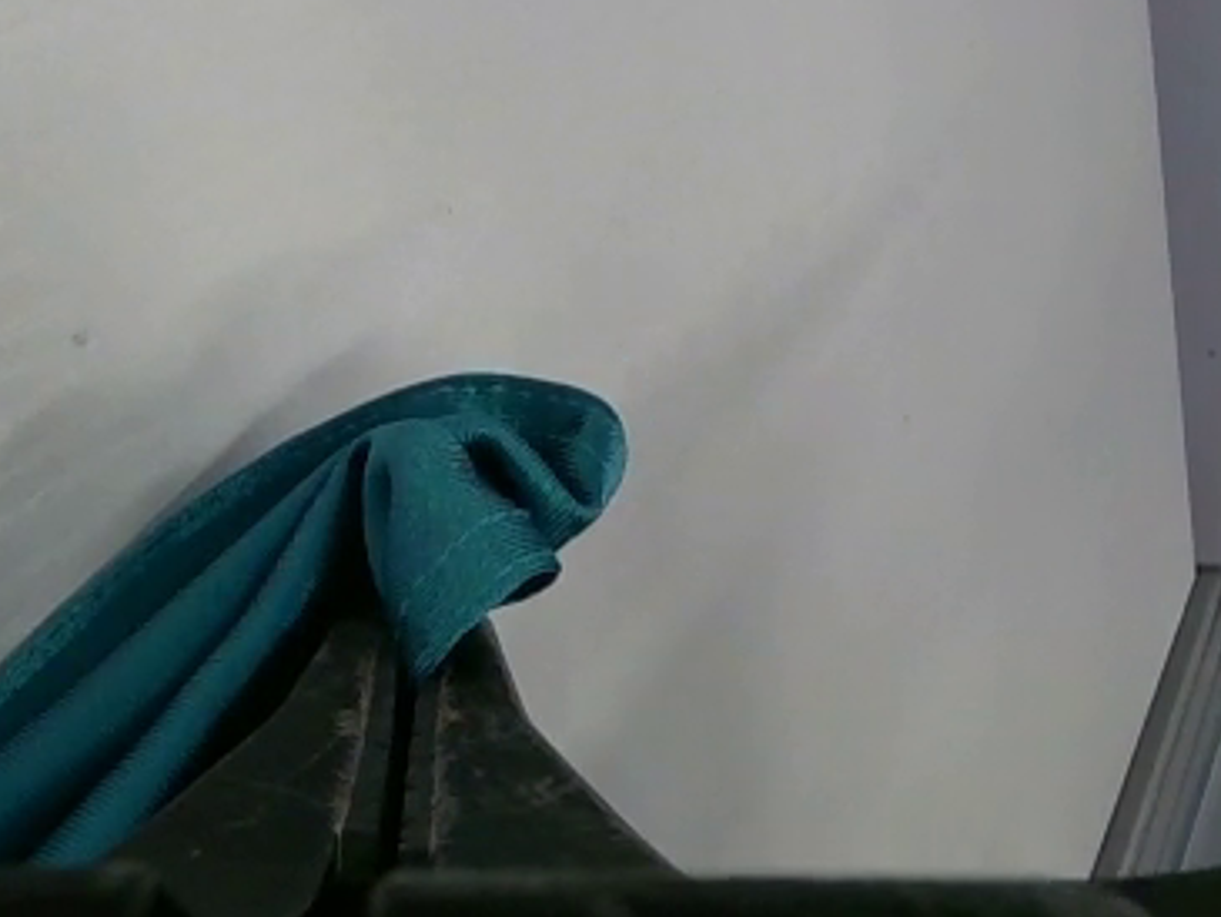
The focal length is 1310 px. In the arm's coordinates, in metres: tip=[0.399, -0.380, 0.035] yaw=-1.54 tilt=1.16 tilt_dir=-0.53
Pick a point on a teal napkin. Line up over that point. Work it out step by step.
Teal napkin: at (449, 486)
Spot straight below the gripper: (293, 618)
Gap right in the picture ~ -0.006 m (measured in the arm's xy plane; from this camera angle, the point appears right of the landing spot)
Gap up in the picture ~ 0.016 m
Picture right, in the arm's axes = (cos(yaw), sin(yaw)) = (cos(-1.54), sin(-1.54)) = (0.031, -1.000)
Picture up, in the arm's axes = (-sin(yaw), cos(yaw)) = (1.000, 0.031)
Move = gap right * picture right + gap up * picture up = -0.006 * (0.031, -1.000) + 0.016 * (1.000, 0.031) = (0.016, 0.006) m
Target = tip + move = (0.399, -0.380) + (0.016, 0.006) = (0.415, -0.374) m
Length of the move = sqrt(0.016**2 + 0.006**2) = 0.017 m
Lined up before moving (within 0.02 m)? 0.017 < 0.02, so yes
